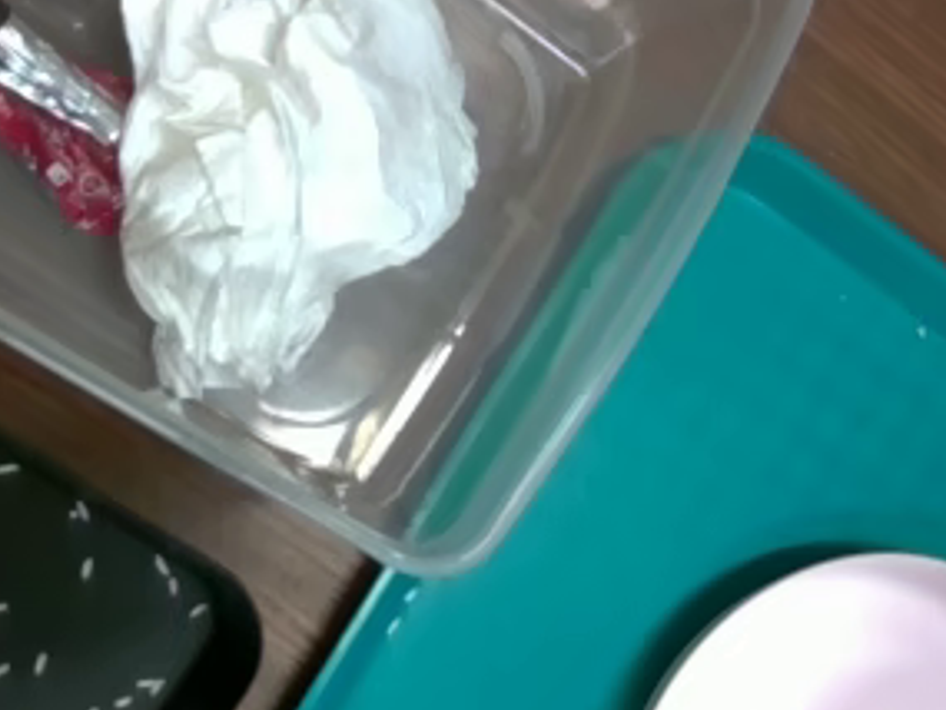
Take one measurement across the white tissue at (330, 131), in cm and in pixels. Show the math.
True span ≈ 10.0 cm
Opposite edges: (127, 131), (473, 131)
Span in pixels = 473 - 127 = 346 px
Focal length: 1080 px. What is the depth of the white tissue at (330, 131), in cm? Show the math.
Distance from the camera = focal length · true span / span in pixels = 1080 · 10.0 / 346 = 31.2 cm
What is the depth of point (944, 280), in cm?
37.6
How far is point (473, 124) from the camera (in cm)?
34.8
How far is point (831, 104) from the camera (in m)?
0.379
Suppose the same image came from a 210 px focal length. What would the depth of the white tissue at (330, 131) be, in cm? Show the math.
Distance from the camera = focal length · true span / span in pixels = 210 · 10.0 / 346 = 6.1 cm
